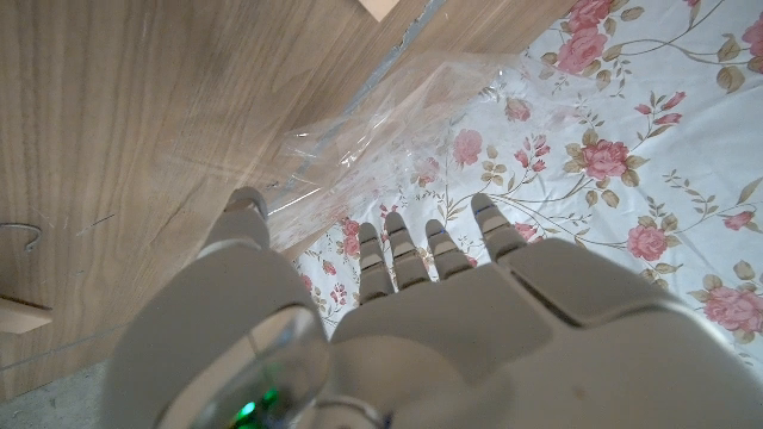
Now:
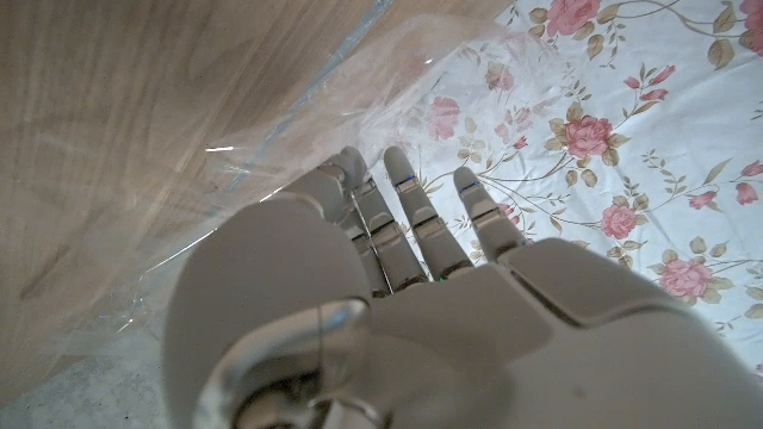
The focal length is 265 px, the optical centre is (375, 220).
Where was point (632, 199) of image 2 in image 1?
[659, 219]
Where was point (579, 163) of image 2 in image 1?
[599, 184]
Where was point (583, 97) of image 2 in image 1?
[596, 123]
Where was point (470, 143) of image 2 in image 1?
[492, 167]
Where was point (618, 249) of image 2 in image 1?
[649, 272]
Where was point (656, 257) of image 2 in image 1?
[696, 283]
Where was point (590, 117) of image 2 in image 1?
[605, 141]
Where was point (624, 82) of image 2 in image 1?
[635, 109]
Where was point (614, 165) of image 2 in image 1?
[635, 185]
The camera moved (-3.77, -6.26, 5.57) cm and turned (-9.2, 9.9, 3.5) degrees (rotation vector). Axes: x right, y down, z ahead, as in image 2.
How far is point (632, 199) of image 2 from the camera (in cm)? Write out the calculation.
In image 1: (659, 219)
Lens distortion: small
Corrected for the turn = (659, 219) rotated by (9.2, -9.9, -3.5) degrees = (577, 165)
Disparity in x = 577 - 632 = -55 px
Pixels from centre = 577 - 375 = 202 px
Depth = (focal length × move right - pixels from centre × move ahead) / disparity = (265 × (-3.77) - 202 × 5.57) / (-55) = (-999.05 - 1125.14) / (-55) = -2124.19 / (-55) = 38.6 cm
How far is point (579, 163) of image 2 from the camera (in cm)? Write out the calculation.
In image 1: (599, 184)
Lens distortion: small
Corrected for the turn = (599, 184) rotated by (9.2, -9.9, -3.5) degrees = (533, 135)
Disparity in x = 533 - 579 = -46 px
Pixels from centre = 533 - 375 = 158 px
Depth = (focal length × move right - pixels from centre × move ahead) / disparity = (265 × (-3.77) - 158 × 5.57) / (-46) = (-999.05 - 880.06) / (-46) = -1879.11 / (-46) = 40.9 cm
